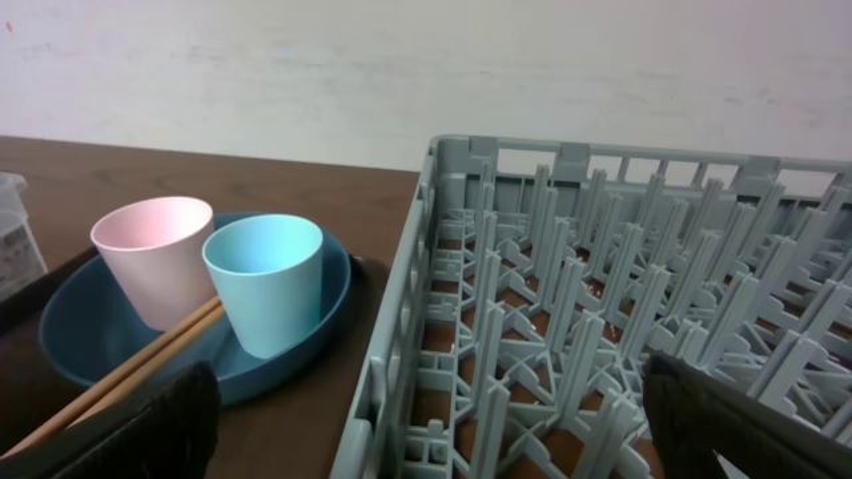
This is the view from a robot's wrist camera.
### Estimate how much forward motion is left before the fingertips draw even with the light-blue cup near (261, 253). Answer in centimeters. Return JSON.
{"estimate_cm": 20.8}

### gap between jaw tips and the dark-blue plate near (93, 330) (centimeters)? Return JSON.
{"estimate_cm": 31.5}

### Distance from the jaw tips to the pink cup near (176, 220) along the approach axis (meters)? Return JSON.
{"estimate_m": 0.231}

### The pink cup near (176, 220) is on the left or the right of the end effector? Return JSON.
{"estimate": "left"}

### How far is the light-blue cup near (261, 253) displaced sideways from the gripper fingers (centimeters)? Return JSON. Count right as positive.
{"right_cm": -11.8}

